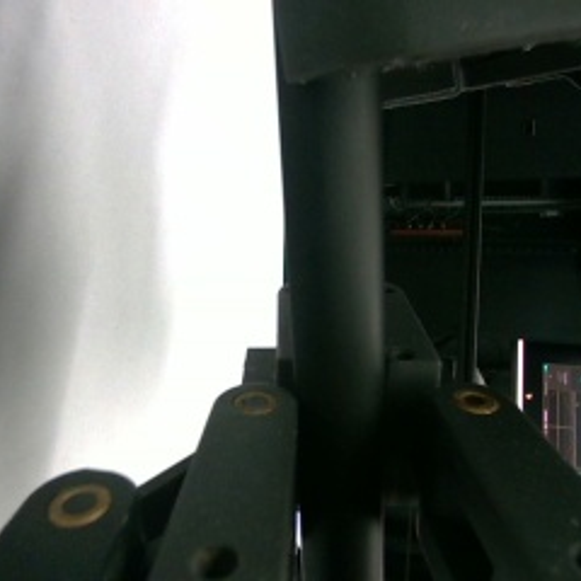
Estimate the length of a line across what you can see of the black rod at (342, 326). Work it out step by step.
Real span ≈ 1.1 cm
Endpoints: (294, 329), (381, 325)
Apparent span = √((381 − 294)² + (329 − 325)²) = 87 px
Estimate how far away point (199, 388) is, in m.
0.21
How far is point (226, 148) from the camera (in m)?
0.23
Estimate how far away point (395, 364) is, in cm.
7.5
